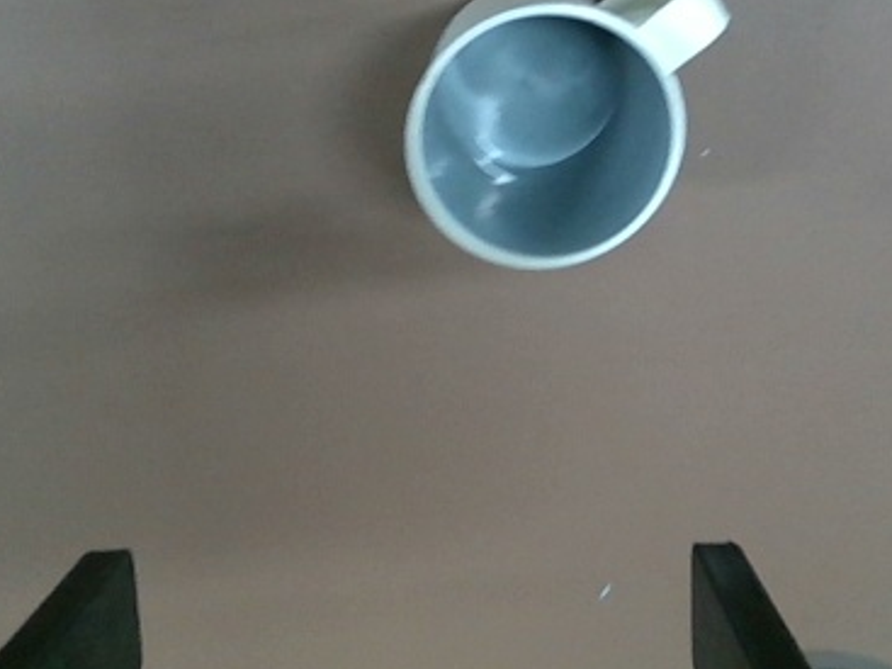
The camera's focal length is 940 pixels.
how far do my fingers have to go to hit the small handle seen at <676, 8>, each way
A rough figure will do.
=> Reaching the small handle seen at <676, 8> means the fingers travel 7 centimetres to the right, 11 centimetres up and 13 centimetres forward.
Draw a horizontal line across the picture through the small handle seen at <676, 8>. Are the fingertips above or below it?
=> In the picture, the fingertips are below the small handle seen at <676, 8>.
